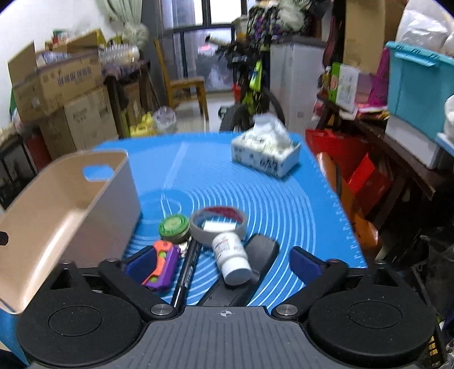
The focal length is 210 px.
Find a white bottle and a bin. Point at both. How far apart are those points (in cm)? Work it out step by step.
White bottle: pixel (231, 255), depth ≈ 23.8 cm
Bin: pixel (71, 216), depth ≈ 35.8 cm
Offset across the image ≈ 33.3 cm
Depth offset = 35.8 - 23.8 = 12.0 cm
Distance = √(offset across the image² + depth offset²) = √(33.3² + 12.0²) = 35.4 cm
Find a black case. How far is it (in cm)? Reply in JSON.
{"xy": [258, 252], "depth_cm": 27.9}
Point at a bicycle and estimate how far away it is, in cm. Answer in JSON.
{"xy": [252, 93], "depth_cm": 95.6}
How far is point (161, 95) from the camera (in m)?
1.96
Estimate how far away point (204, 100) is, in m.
1.89
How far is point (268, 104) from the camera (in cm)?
135.2
